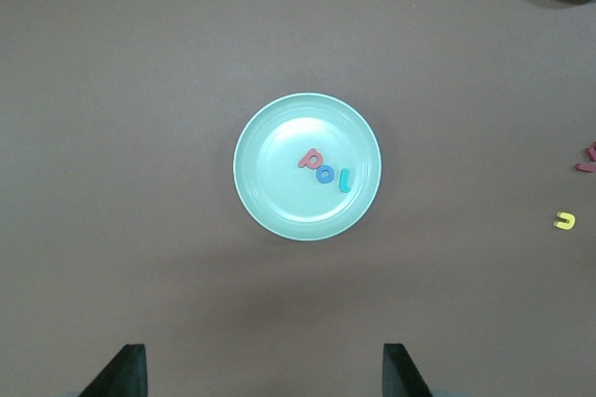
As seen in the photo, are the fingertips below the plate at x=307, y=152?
Yep
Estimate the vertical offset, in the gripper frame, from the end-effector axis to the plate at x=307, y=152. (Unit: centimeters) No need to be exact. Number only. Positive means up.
+9
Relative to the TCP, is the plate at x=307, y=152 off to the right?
Yep
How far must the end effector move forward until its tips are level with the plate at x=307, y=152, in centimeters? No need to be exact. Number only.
40
